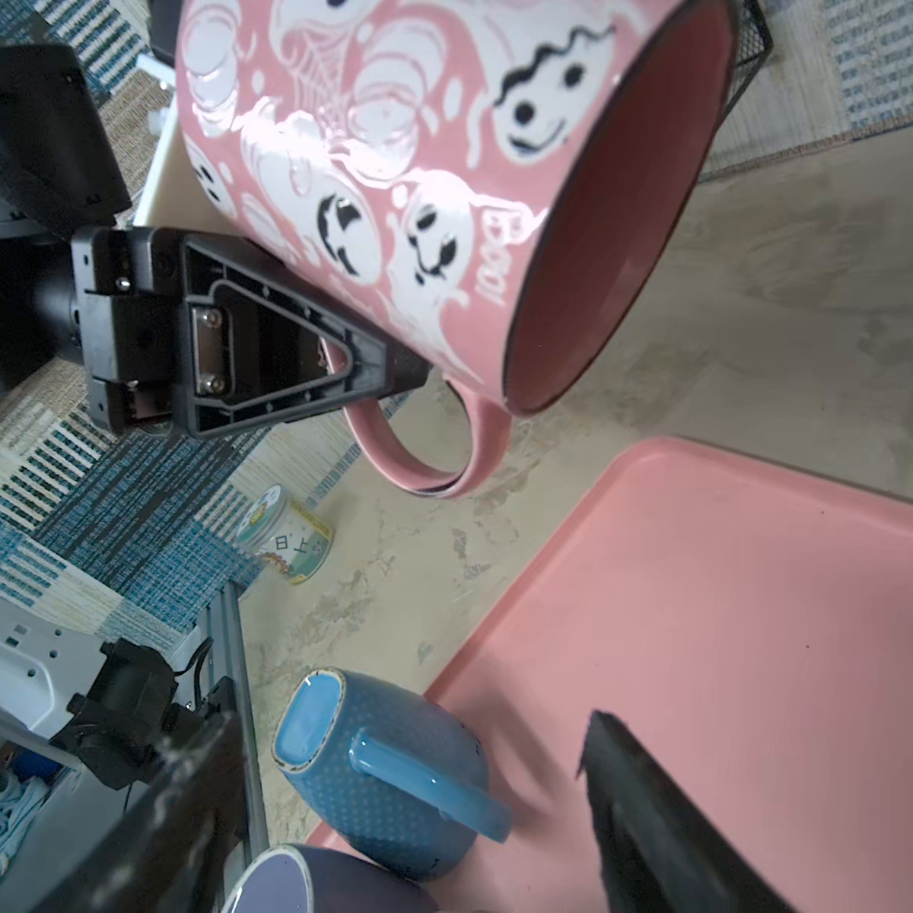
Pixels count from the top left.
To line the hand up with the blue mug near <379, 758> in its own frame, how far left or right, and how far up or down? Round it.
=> 1 centimeter left / 15 centimeters down
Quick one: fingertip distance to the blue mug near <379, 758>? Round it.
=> 18 centimeters
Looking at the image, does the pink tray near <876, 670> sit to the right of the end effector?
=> Yes
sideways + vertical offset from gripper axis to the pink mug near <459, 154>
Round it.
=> 1 centimeter right, then 9 centimeters up
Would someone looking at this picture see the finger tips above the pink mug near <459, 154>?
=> No
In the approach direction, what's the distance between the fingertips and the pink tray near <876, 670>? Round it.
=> 9 centimeters
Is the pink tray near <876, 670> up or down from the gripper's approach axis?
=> Down
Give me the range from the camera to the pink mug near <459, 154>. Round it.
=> 9 centimeters
